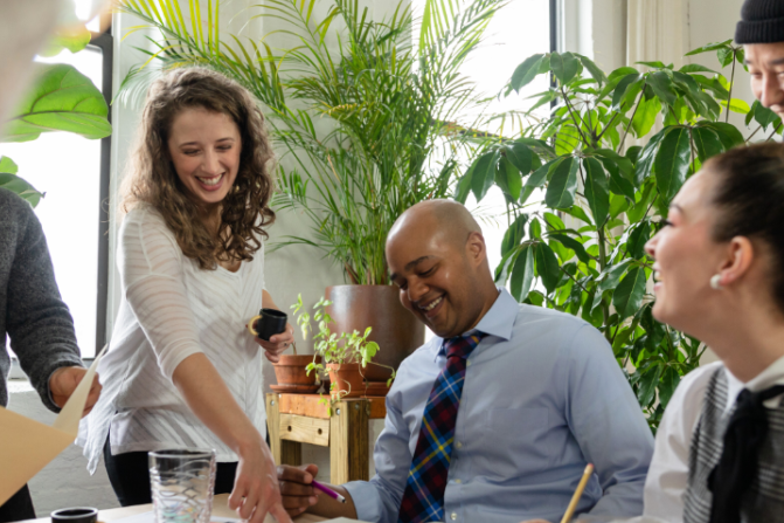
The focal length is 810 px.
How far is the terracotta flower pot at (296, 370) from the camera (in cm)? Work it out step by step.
Opposite edges: (273, 362), (320, 362)
True size ≈ 17.6 cm
Size in the image = 320 - 273 = 47 px
Distance from the camera = focal length * true size / size in the image = 810 * 17.6 / 47 = 303.3 cm
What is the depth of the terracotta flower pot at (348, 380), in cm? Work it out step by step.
Opposite edges: (329, 380), (364, 380)
True size ≈ 12.2 cm
Size in the image = 364 - 329 = 35 px
Distance from the camera = focal length * true size / size in the image = 810 * 12.2 / 35 = 282.3 cm
